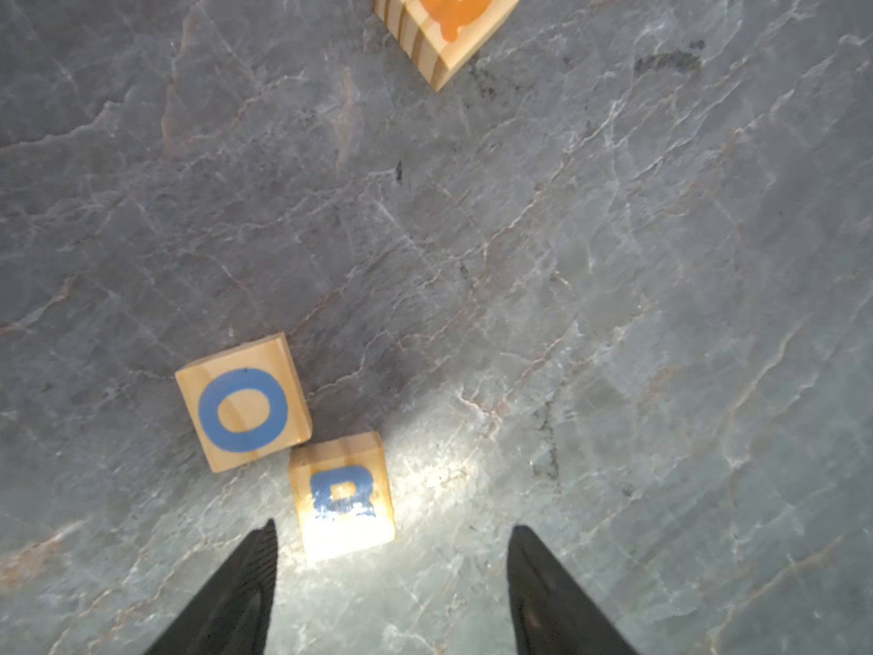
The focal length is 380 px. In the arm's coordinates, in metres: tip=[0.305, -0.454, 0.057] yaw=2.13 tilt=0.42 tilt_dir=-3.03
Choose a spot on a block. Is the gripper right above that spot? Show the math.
Block: at (337, 471)
Spot straight below the gripper: (366, 502)
Gap right in the image ≈ -0.008 m
Gap up in the image ≈ 0.010 m
Image right, in the arm's axes = (cos(yaw), sin(yaw)) = (cos(2.13), sin(2.13)) = (-0.531, 0.848)
Image up, in the arm's axes = (-sin(yaw), cos(yaw)) = (-0.848, -0.531)
Move = gap right × image right + gap up × image up = -0.008 × (-0.531, 0.848) + 0.010 × (-0.848, -0.531) = (-0.004, -0.012) m
New position = tip + move = (0.305, -0.454) + (-0.004, -0.012) = (0.301, -0.466) m
Length of the move = √((-0.004)² + (-0.012)²) = 0.013 m
Lined up (within 0.02 m)? 0.013 < 0.02, so yes
